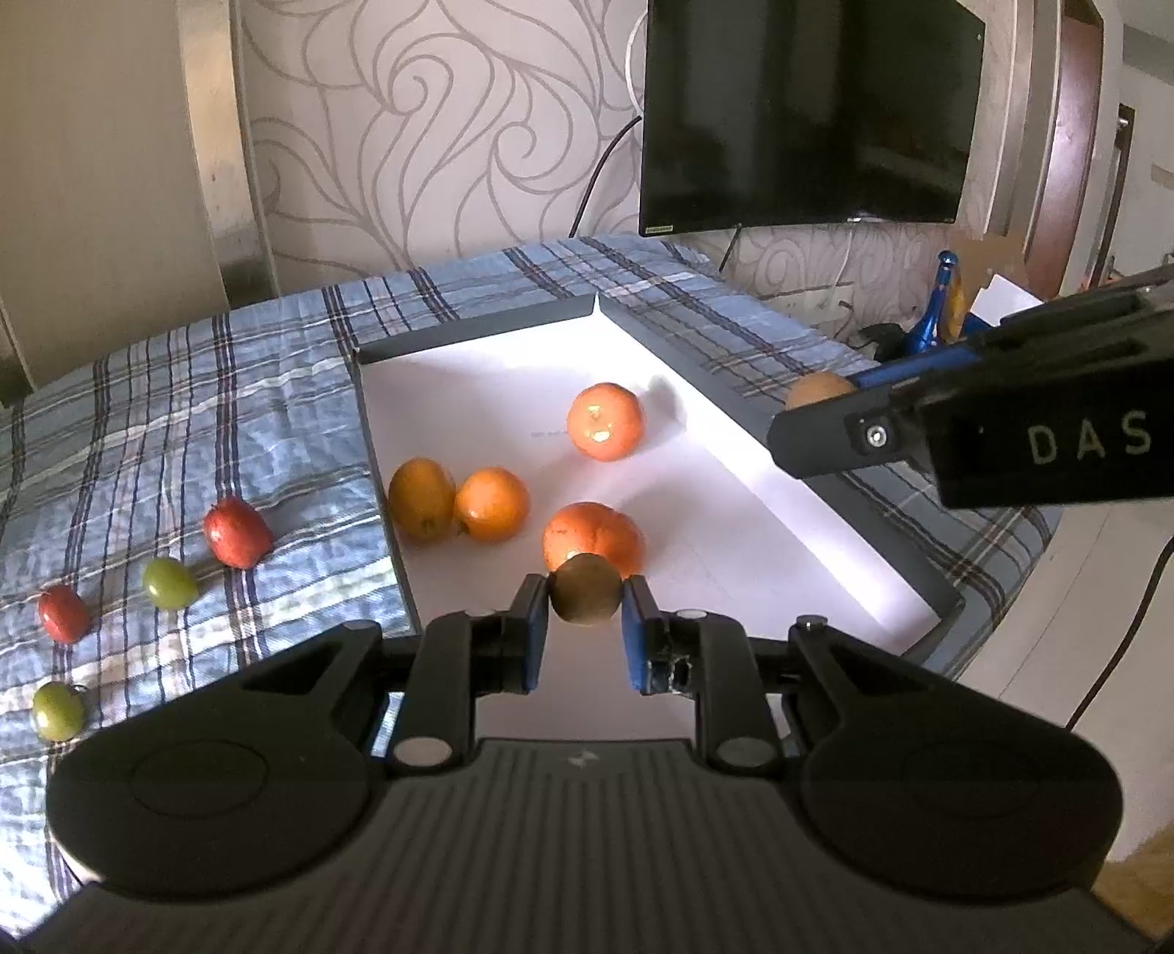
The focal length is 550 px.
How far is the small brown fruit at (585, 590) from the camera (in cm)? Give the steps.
Actual size ≈ 2.0 cm
Edge pixels: (583, 623), (589, 553)
Apparent size = sqrt((589 - 583)^2 + (623 - 553)^2) = 70 px
Depth = focal length * actual size / apparent size = 550 * 2.0 / 70 = 15.7 cm
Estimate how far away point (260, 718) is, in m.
0.058
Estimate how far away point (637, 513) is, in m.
0.256
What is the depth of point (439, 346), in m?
0.338
